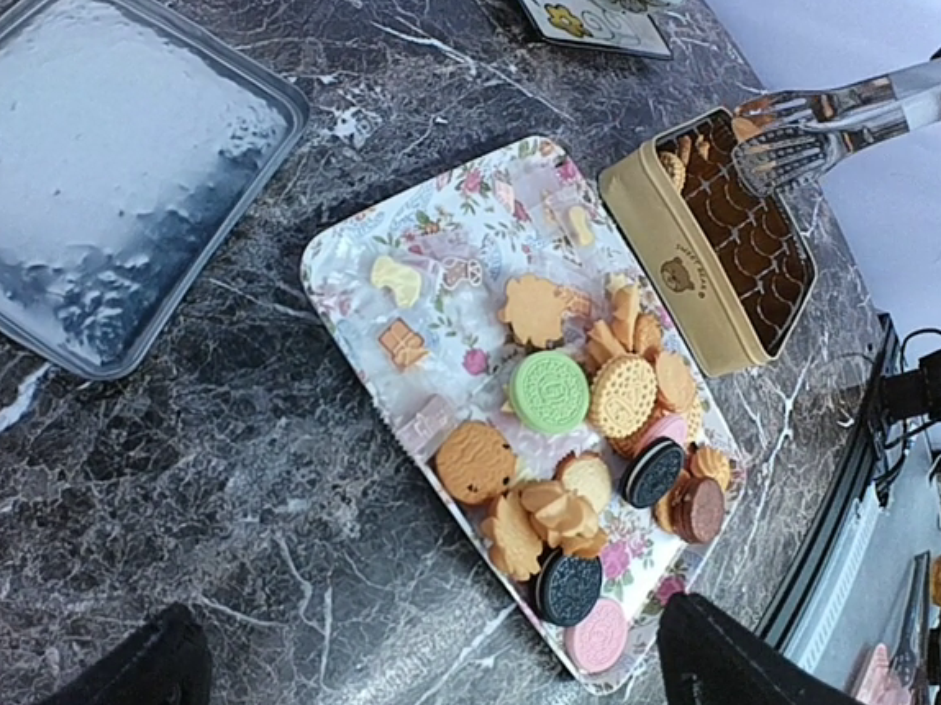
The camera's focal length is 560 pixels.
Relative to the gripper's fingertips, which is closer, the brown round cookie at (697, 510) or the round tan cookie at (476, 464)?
round tan cookie
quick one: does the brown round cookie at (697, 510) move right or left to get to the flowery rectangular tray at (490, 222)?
left
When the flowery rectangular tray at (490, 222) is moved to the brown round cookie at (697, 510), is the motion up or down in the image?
down
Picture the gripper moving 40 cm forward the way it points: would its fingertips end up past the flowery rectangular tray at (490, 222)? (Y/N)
Y
